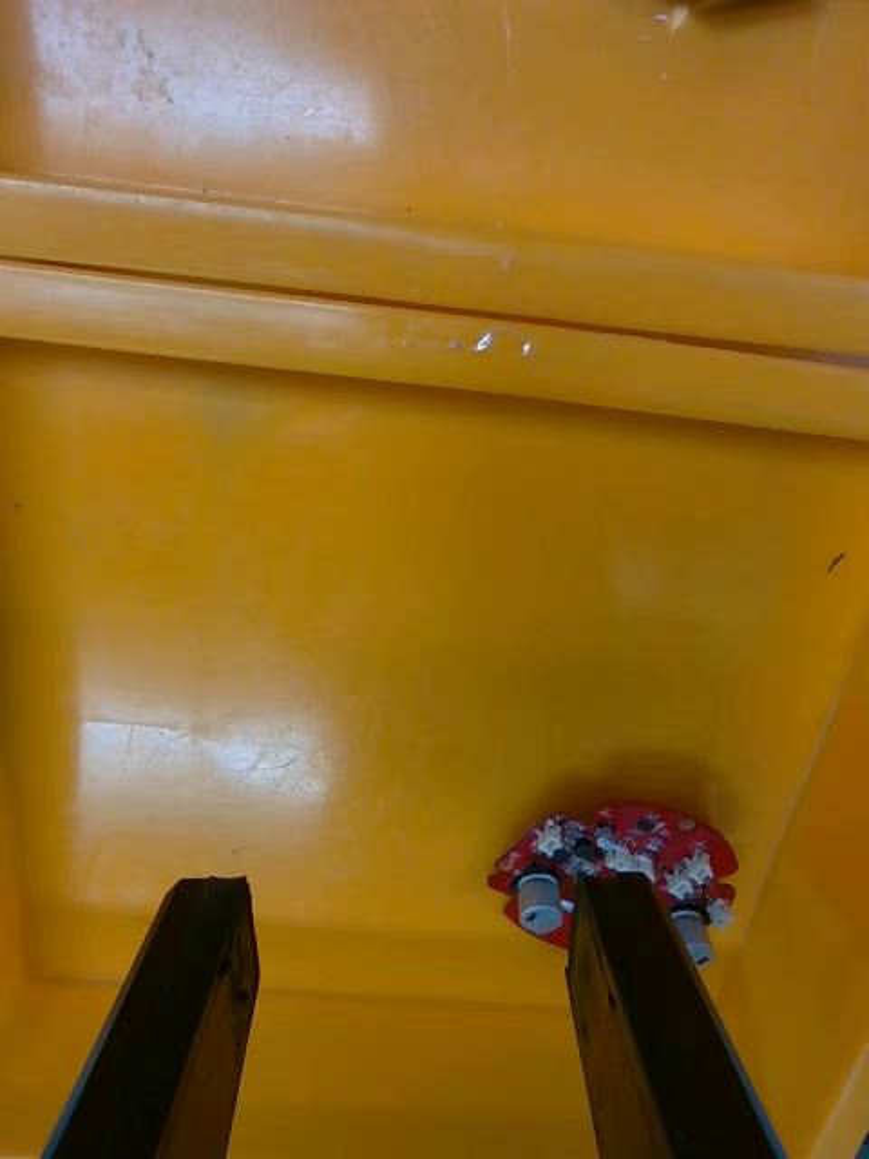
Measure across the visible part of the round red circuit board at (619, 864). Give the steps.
Real size ≈ 9.0 cm
Edge pixels: (496, 866), (737, 864)
Size in pixels = √((737 - 496)² + (866 - 864)²) = 241 px
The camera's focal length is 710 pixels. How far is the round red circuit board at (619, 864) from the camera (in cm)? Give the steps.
Distance from the camera = focal length · real size / size in pixels = 710 · 9.0 / 241 = 26.5 cm
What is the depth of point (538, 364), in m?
0.150
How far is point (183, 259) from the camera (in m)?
0.141
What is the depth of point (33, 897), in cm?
28.4
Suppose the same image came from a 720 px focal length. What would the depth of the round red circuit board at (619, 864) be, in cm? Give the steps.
Distance from the camera = focal length · real size / size in pixels = 720 · 9.0 / 241 = 26.9 cm
